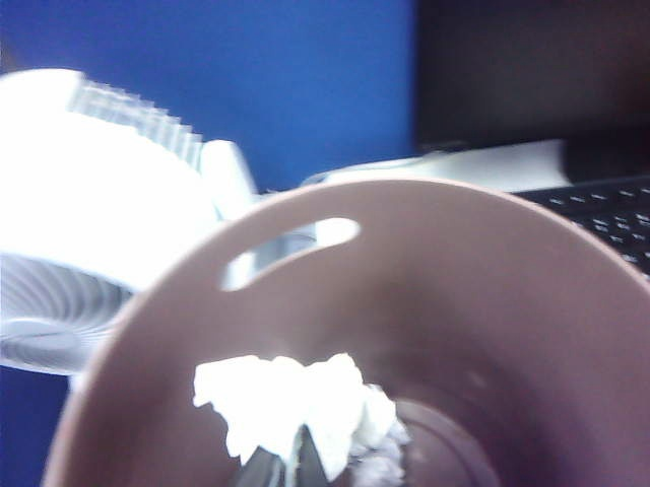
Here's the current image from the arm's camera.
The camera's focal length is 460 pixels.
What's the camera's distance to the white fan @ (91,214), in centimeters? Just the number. 25.8
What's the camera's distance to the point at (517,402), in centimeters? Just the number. 26.7
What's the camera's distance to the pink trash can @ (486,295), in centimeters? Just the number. 23.2
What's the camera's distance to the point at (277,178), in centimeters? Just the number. 55.3
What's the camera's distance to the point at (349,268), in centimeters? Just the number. 24.3
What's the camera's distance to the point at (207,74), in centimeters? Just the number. 44.1
